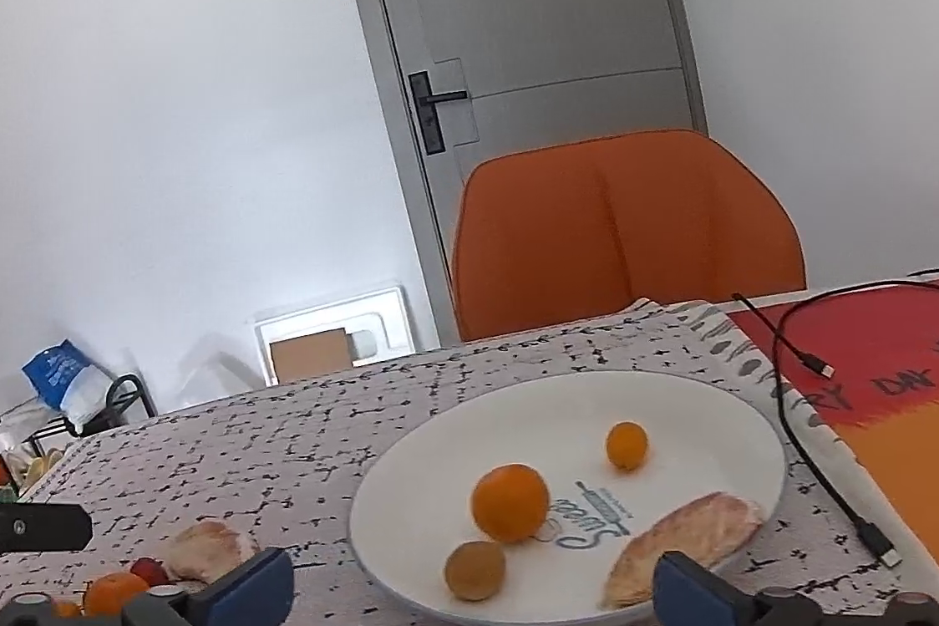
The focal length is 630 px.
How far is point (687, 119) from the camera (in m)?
1.574
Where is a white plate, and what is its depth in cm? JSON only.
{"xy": [709, 441], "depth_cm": 30.9}
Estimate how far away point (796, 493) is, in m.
0.278
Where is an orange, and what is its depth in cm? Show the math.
Position in the image: (510, 502)
Edge pixels: (483, 530), (539, 474)
Apparent size = sqrt((539 - 483)^2 + (530 - 474)^2) = 79 px
Physical size ≈ 3.7 cm
Distance = focal length * physical size / apparent size = 630 * 3.7 / 79 = 29.5 cm
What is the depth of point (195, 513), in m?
0.391
